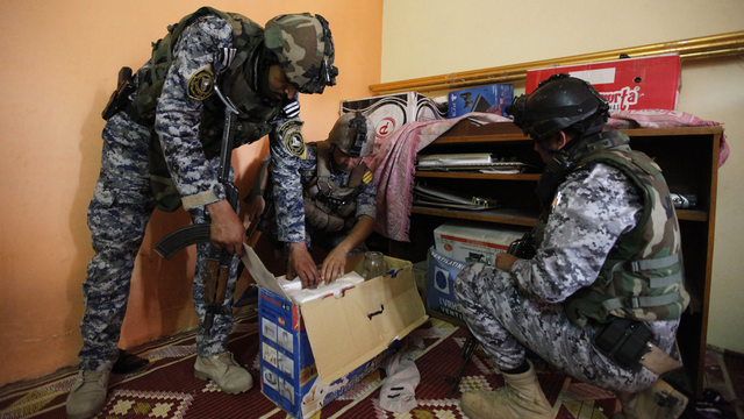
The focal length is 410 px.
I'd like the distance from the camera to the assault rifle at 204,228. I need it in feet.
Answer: 4
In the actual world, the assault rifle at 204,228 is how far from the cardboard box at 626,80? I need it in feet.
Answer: 6
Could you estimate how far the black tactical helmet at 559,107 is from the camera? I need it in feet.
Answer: 4
